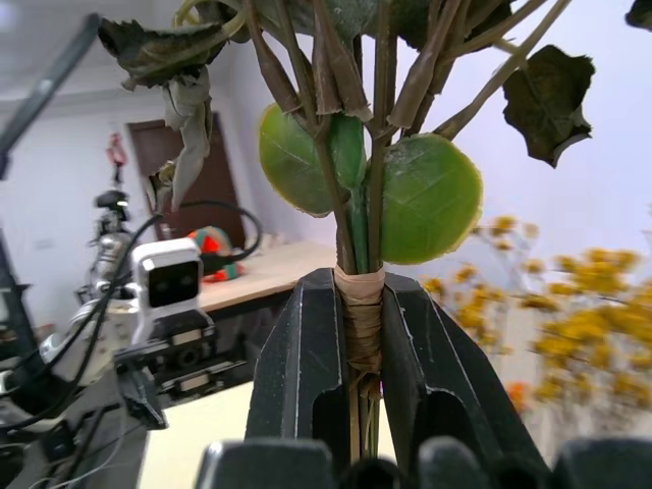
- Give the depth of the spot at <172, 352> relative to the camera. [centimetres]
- About 28.9 centimetres.
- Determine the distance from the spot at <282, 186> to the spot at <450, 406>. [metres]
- Best guess: 0.052 metres.
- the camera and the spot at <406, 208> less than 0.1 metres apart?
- Yes.
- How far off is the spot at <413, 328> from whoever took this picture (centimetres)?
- Maybe 7.2 centimetres.
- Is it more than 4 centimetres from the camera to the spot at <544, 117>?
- Yes.
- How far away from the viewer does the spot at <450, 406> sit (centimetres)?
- Around 6.0 centimetres.
